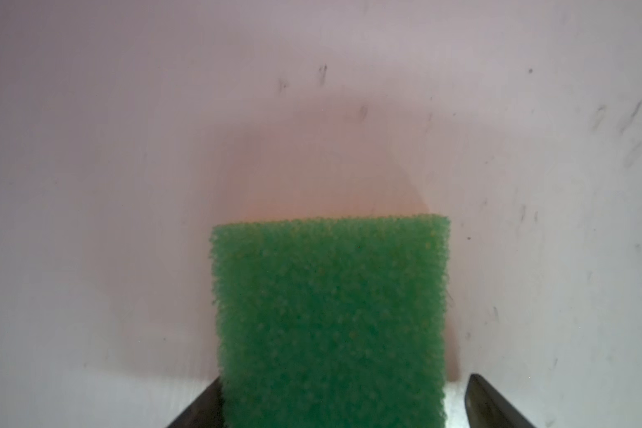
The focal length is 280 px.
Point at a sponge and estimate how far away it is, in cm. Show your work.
Pixel: (331, 290)
Edge pixels: (219, 351), (443, 351)
Apparent span = 443 - 219 = 224 px
Real span ≈ 6.7 cm
Distance = focal length · real span / apparent span = 280 · 6.7 / 224 = 8.4 cm
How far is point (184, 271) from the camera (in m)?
0.099
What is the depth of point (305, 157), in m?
0.094
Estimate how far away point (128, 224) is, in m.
0.097
